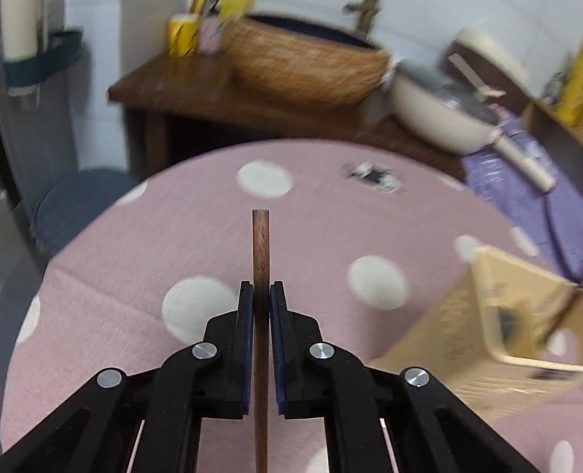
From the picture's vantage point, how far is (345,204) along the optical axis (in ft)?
1.33

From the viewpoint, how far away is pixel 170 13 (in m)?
0.64

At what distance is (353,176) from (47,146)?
27.10 inches

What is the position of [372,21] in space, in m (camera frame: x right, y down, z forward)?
(0.249, -0.601, 0.706)

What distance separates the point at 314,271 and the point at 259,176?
0.519ft

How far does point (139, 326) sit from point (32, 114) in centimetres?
58.0

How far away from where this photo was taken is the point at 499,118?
22.78 inches

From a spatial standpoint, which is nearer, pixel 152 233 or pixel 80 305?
pixel 80 305

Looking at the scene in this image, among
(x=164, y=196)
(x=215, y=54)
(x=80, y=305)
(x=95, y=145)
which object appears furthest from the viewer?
(x=215, y=54)

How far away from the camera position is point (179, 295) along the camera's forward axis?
26.2cm

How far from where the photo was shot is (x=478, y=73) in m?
0.64

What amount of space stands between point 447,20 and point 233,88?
749 millimetres

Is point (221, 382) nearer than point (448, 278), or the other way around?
point (221, 382)

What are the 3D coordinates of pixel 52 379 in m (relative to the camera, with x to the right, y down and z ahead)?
(-0.186, 0.122, 0.172)

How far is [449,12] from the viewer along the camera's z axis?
0.70 metres

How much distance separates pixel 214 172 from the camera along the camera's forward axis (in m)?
0.39

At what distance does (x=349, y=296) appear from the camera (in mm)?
308

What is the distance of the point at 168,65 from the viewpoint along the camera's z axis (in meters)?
0.64

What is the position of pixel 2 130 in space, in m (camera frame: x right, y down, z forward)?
(-0.551, -0.192, 0.371)

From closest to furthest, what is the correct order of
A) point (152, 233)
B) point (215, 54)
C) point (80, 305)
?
point (80, 305) → point (152, 233) → point (215, 54)

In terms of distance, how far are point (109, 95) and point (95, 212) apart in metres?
0.27

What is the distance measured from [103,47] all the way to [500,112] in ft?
3.32

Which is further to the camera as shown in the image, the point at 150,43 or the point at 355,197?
the point at 150,43
